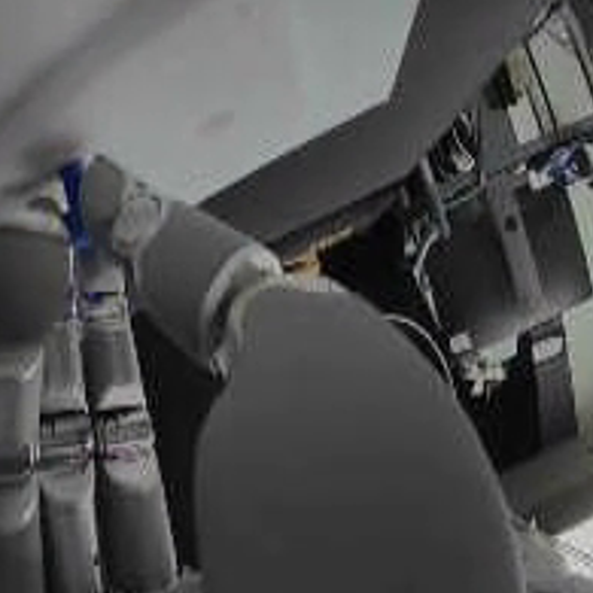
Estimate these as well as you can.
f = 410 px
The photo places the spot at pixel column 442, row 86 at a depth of 260 mm.
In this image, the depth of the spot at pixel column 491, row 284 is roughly 1280 mm.
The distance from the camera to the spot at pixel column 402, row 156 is 459 mm.
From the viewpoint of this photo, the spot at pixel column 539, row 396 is 3010 mm away.
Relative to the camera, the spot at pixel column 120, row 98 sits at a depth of 96 mm.
